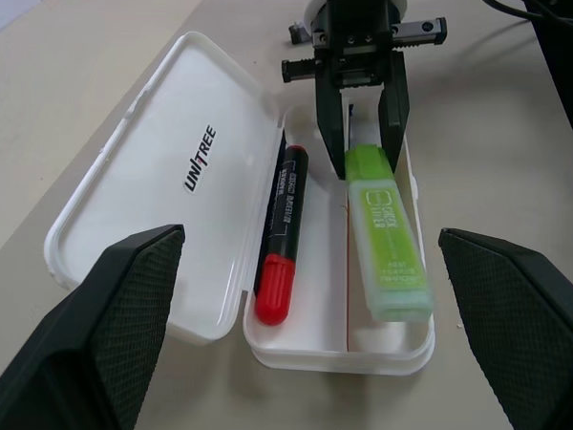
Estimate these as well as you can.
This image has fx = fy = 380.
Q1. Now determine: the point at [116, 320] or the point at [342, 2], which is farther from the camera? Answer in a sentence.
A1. I think the point at [342, 2].

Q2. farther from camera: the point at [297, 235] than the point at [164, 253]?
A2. Yes

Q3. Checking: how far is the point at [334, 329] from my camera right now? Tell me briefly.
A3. Roughly 18.7 centimetres from the viewpoint.

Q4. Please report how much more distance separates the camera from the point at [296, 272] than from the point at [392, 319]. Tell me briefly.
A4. By about 6.5 centimetres.

